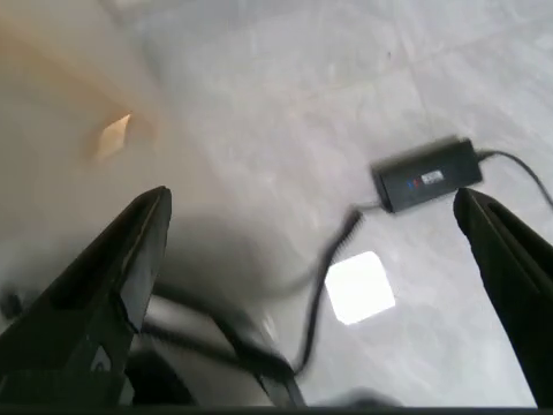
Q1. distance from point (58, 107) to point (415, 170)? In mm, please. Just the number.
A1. 743

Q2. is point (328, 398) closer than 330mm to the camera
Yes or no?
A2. No.

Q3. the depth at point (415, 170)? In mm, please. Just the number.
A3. 757

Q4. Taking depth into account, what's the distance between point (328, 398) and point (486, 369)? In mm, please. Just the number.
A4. 327

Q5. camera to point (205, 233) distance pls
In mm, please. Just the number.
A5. 780

